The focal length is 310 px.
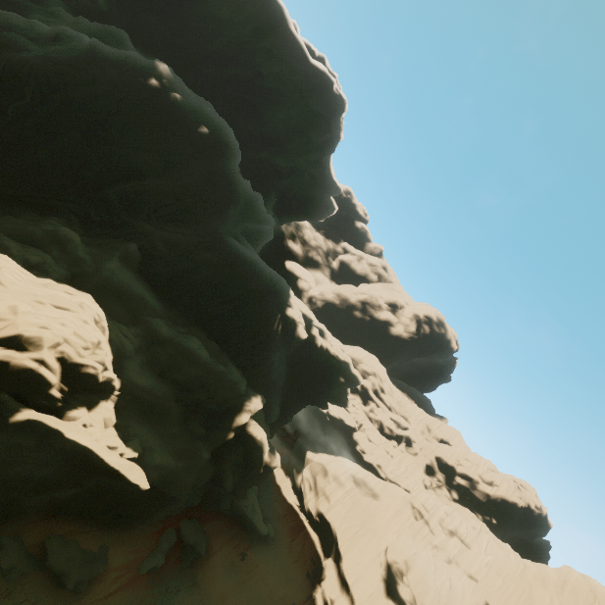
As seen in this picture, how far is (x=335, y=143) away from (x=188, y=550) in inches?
2243

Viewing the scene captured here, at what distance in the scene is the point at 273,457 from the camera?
27.9m

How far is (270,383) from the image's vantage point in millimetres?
33326

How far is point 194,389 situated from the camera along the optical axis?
23.0m

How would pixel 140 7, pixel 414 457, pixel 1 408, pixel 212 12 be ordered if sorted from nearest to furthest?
pixel 1 408 → pixel 140 7 → pixel 212 12 → pixel 414 457

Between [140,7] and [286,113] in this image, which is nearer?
[140,7]

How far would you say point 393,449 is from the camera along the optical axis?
54.3 meters

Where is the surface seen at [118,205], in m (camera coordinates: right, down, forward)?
(-14.69, -7.72, 25.18)

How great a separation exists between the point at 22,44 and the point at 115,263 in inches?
568

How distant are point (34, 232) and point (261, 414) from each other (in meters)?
21.8

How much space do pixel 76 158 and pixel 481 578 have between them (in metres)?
53.5

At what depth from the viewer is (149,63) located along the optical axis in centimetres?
2329

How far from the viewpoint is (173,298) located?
27657mm

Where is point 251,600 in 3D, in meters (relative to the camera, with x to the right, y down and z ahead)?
(-4.35, 25.52, 26.57)

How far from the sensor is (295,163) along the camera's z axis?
50925 millimetres

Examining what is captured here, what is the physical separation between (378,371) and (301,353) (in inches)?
1321

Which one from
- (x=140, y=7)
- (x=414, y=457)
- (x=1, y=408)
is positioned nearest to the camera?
(x=1, y=408)

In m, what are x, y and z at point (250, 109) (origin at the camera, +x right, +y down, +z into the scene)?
(-6.46, -24.06, 39.44)

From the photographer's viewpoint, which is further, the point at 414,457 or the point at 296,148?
the point at 414,457

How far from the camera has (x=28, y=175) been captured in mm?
22218

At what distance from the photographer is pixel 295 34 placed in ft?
130

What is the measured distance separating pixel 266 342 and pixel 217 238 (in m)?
11.5

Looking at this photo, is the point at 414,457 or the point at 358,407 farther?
the point at 358,407
